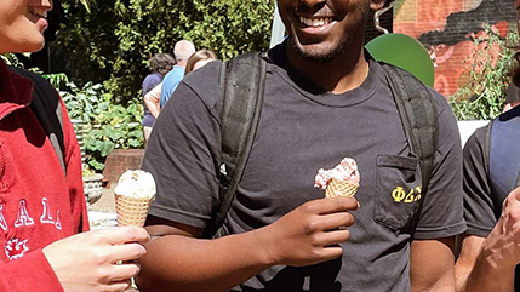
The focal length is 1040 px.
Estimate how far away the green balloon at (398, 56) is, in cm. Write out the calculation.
Endpoints: (365, 46), (434, 81)
Real size ≈ 38.3 cm
Size in pixels = √((434 - 365)² + (81 - 46)²) = 77 px
Depth = focal length × real size / size in pixels = 1040 × 38.3 / 77 = 517.3 cm
